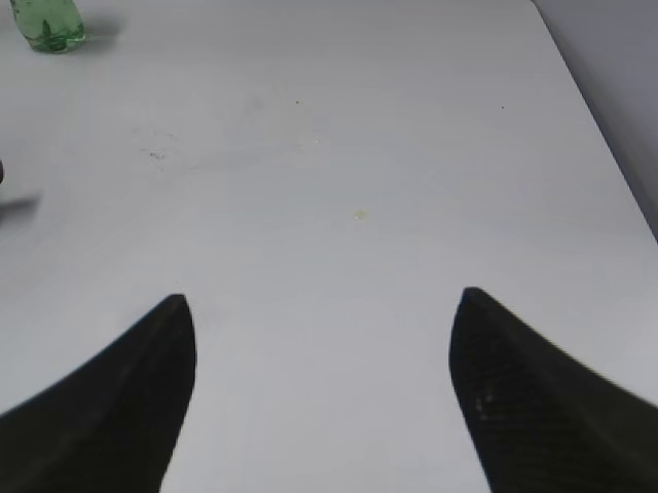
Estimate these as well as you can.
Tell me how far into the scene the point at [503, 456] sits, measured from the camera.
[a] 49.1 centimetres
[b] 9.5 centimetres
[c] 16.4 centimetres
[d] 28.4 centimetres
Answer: [b] 9.5 centimetres
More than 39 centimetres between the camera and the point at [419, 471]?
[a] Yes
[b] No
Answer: [b] No
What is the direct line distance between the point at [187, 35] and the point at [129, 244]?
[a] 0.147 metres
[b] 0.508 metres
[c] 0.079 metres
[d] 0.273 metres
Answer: [d] 0.273 metres
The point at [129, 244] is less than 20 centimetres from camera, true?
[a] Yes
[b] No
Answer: [b] No
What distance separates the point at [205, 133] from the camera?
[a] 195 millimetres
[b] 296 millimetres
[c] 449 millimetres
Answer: [c] 449 millimetres
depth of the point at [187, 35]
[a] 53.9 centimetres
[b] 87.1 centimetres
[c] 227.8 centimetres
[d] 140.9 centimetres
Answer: [a] 53.9 centimetres
